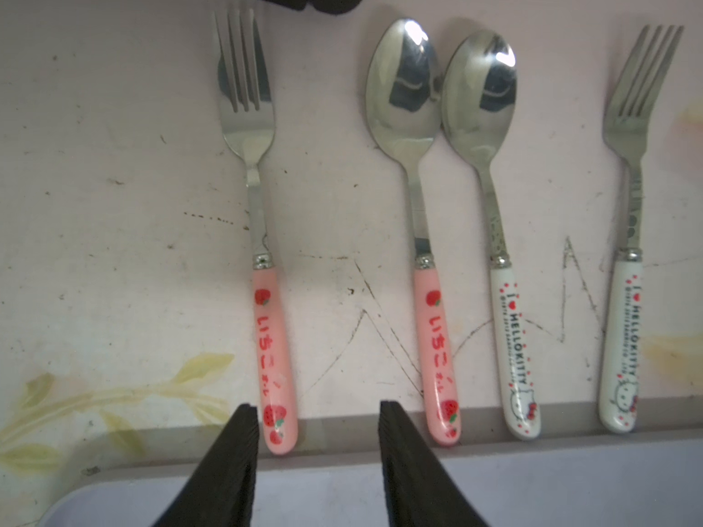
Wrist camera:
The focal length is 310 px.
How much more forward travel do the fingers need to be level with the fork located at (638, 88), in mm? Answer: roughly 101mm
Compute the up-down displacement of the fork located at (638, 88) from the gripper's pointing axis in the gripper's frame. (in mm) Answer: up: 86mm
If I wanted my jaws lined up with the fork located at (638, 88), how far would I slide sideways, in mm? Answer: right: 154mm
